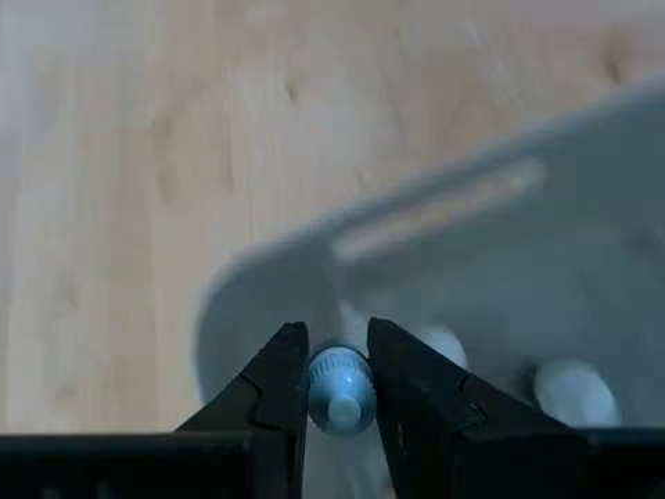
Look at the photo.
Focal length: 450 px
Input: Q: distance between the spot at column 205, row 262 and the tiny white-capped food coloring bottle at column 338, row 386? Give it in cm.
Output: 14.4 centimeters
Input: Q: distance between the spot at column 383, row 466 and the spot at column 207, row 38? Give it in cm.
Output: 23.5 centimeters
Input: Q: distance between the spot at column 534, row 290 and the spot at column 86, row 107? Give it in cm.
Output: 26.4 centimeters
